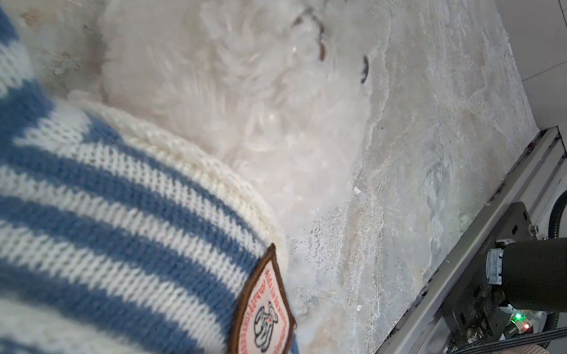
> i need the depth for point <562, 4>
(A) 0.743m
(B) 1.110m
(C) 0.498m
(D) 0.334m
C
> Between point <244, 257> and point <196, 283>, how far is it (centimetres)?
1.7cm
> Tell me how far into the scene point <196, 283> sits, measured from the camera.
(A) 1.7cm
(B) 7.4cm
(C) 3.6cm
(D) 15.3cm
B
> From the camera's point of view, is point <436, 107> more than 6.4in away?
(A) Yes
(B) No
A
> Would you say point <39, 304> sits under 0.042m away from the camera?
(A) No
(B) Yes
A
